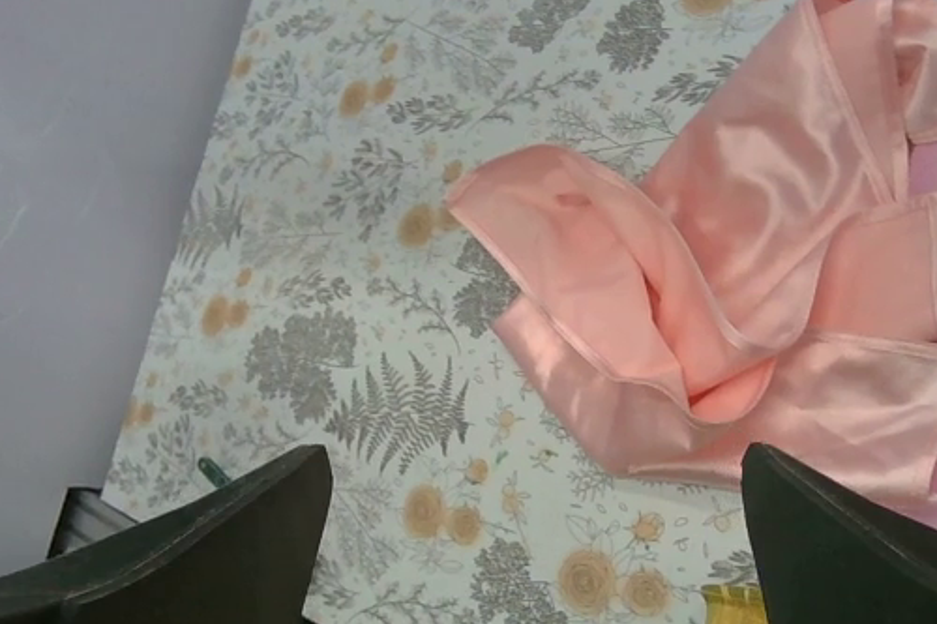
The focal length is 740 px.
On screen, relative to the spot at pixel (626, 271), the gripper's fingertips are lower.
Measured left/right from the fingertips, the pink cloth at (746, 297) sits 12.5 cm to the right.
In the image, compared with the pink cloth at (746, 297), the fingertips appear lower.
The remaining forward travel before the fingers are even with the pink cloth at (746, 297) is 23.8 cm.
